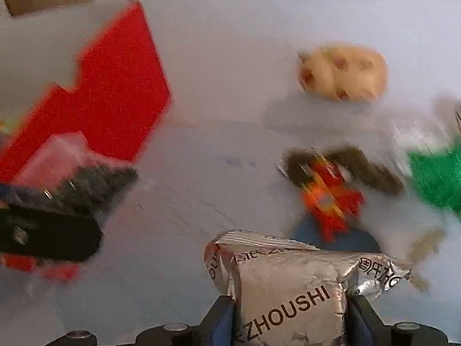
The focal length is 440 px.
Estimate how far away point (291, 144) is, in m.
0.34
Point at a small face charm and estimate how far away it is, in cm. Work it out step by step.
Position in the image: (339, 72)
Edges: (298, 69), (387, 76)
Size in the image = √((387 − 298)² + (76 − 69)²) = 89 px
True size ≈ 7.3 cm
Distance from the camera = focal length × true size / size in the image = 440 × 7.3 / 89 = 36.1 cm
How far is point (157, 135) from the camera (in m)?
0.37
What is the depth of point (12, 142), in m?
0.22
